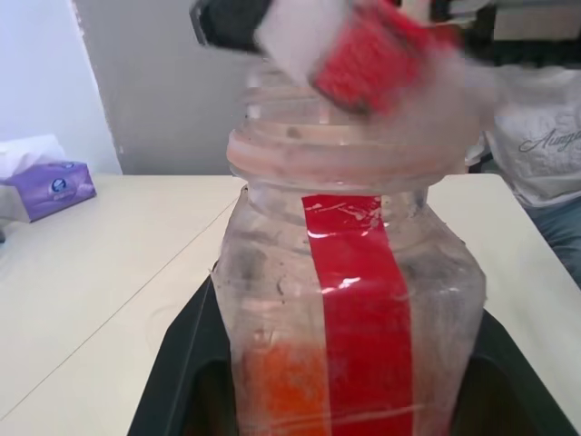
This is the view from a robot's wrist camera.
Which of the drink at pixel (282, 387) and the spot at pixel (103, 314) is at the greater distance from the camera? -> The spot at pixel (103, 314)
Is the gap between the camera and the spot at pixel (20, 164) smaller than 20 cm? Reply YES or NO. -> NO
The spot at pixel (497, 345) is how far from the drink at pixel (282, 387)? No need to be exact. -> 4 cm
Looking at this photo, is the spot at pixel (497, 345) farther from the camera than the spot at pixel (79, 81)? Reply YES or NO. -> NO
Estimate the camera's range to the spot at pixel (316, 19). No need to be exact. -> 7 cm
